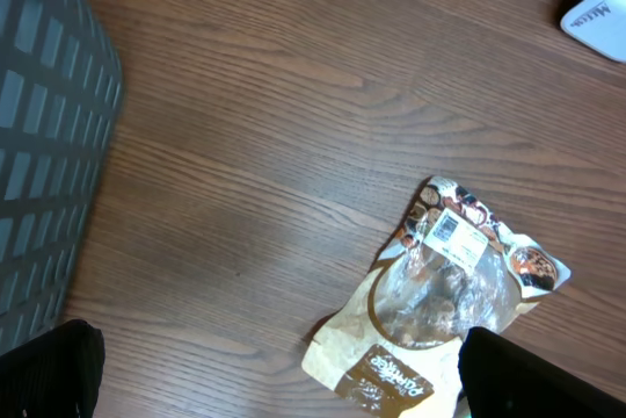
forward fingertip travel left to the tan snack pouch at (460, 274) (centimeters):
21.3
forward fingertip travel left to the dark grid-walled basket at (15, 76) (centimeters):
11.8
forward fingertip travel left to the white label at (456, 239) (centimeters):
23.0
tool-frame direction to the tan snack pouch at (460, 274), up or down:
down
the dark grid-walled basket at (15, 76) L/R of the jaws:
left
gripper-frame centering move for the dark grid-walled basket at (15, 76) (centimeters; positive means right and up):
-12.6, +5.1
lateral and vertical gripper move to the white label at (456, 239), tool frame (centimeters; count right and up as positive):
+16.5, -10.5
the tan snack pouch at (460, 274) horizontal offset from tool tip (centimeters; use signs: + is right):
+16.8
